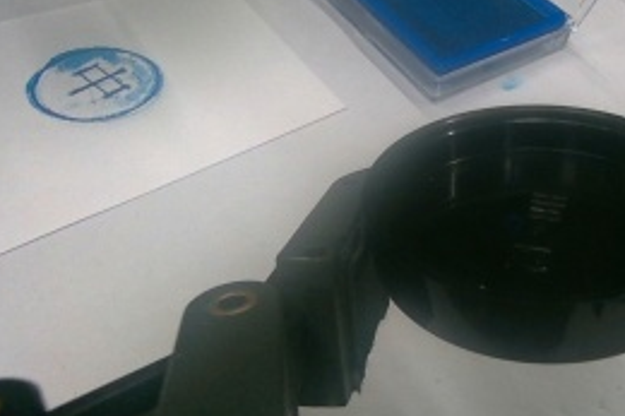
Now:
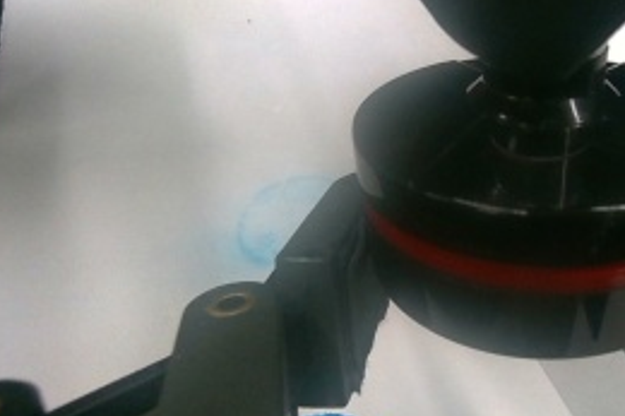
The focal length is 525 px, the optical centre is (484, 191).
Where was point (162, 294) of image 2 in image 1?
out of view
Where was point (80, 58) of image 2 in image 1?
out of view
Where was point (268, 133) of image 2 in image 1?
out of view
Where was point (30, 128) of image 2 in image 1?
out of view
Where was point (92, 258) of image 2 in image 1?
out of view
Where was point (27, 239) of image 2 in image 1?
out of view
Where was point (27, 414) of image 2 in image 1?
on the gripper
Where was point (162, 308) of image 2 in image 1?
out of view
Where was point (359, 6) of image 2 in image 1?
out of view
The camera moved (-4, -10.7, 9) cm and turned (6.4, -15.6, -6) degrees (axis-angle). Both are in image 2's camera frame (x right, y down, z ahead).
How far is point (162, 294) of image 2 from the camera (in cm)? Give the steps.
Match in image 1: out of view, so can't triangulate
Depth by eye ≈ 17.1 cm
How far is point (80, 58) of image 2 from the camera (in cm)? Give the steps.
Match in image 1: out of view, so can't triangulate
Depth by eye ≈ 25.1 cm
